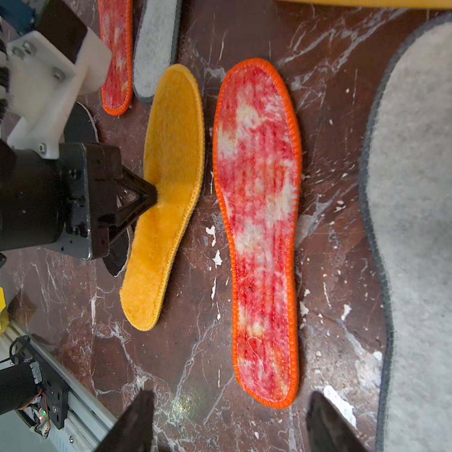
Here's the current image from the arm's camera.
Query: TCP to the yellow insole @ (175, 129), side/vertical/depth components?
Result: Left 4.8 cm, up 6.5 cm, forward 20.0 cm
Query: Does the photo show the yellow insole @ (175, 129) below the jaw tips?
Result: No
